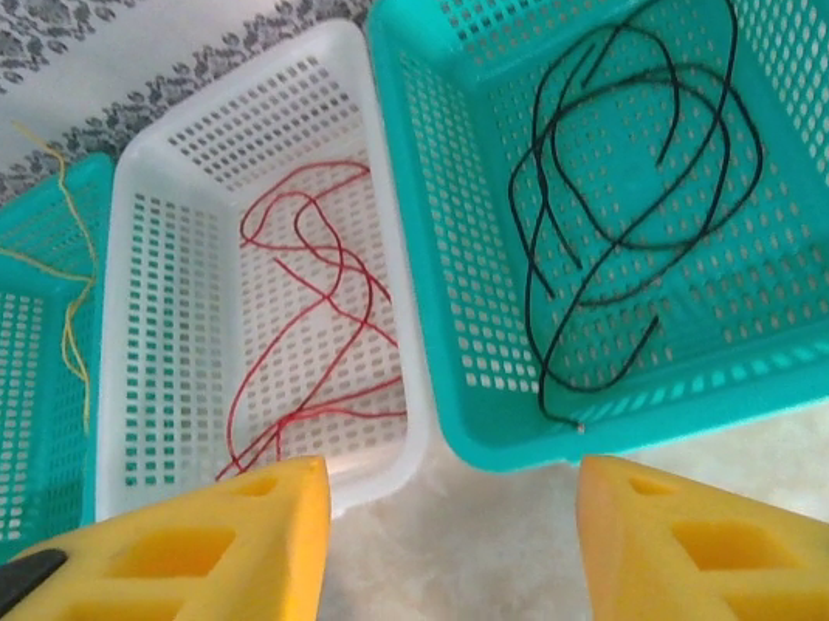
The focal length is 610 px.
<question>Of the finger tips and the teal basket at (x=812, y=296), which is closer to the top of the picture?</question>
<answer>the teal basket at (x=812, y=296)</answer>
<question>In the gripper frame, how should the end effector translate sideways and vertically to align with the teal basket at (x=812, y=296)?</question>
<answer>20.9 cm to the right, then 10.0 cm down</answer>
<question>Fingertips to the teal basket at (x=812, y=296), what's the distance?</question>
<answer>32.9 cm</answer>
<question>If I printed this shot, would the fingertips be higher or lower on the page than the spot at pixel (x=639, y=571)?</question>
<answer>higher</answer>
